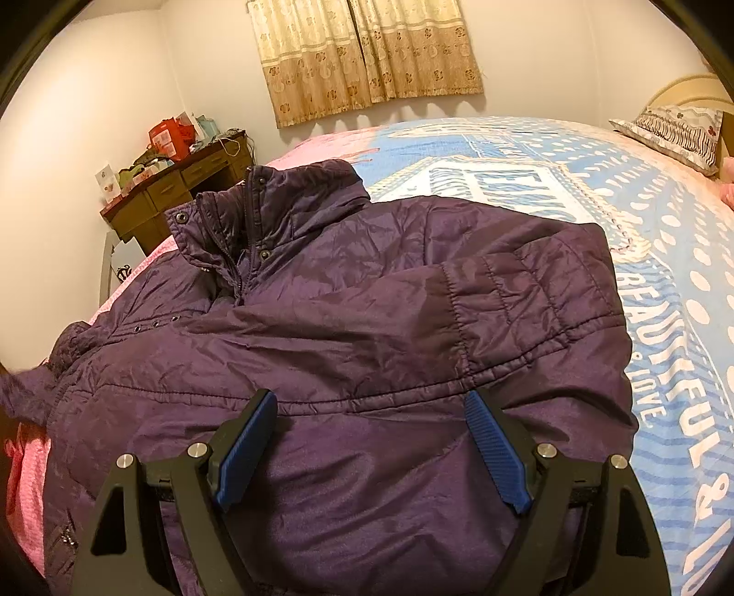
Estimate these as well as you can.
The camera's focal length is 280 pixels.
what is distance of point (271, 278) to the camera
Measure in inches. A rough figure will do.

approximately 9 in

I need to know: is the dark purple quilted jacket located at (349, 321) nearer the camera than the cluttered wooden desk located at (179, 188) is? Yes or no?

yes

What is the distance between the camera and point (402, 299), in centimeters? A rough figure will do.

approximately 14 cm

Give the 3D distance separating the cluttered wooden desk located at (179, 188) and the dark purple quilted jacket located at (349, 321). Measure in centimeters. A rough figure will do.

approximately 168 cm

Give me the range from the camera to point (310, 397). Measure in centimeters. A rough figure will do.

approximately 13 cm

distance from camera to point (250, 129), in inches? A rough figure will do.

approximately 66 in

